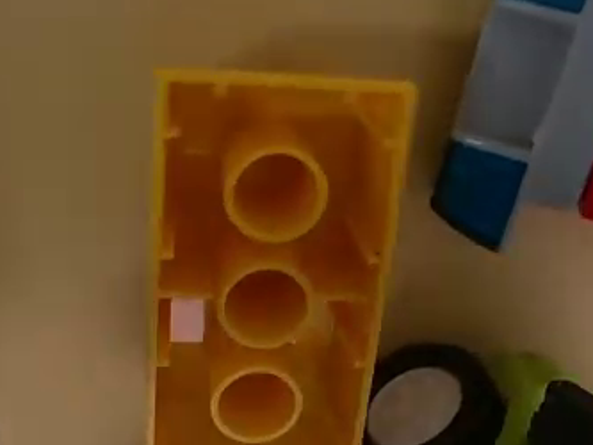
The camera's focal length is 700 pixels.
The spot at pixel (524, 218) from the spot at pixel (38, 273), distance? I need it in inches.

3.3 inches

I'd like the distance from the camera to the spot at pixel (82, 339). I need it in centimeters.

12.0 centimeters

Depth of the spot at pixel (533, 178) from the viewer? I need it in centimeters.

10.4 centimeters

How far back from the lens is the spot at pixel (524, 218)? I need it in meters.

0.124 meters

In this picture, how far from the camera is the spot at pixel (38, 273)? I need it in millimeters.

114 millimeters

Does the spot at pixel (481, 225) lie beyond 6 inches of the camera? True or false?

false

